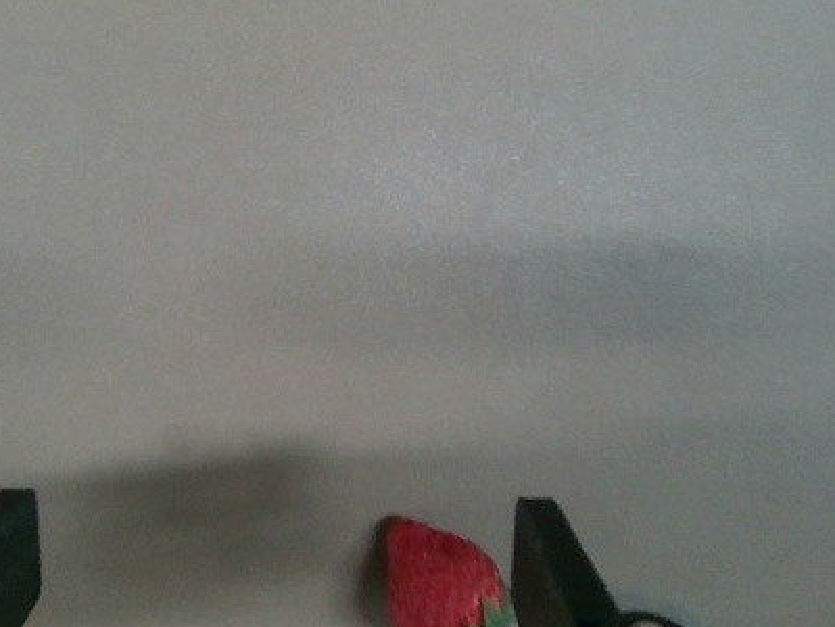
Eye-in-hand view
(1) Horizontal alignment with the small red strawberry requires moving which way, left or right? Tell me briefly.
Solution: Going by the photo, right.
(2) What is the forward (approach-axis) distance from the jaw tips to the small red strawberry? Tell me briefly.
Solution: 0.031 m from the fingertips.
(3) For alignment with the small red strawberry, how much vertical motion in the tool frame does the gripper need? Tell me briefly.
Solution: Around 0.029 m down, I think.
